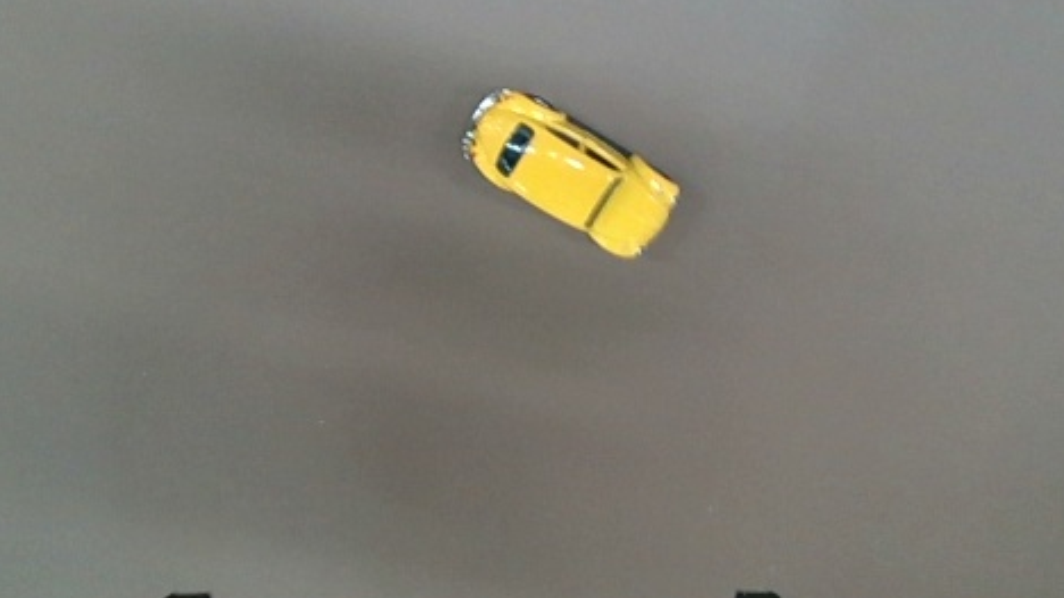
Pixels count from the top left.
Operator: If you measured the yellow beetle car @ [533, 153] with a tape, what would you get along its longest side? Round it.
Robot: I'd put the yellow beetle car @ [533, 153] at 11 centimetres.
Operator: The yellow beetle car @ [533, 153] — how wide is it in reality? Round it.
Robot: Maybe 5 centimetres.
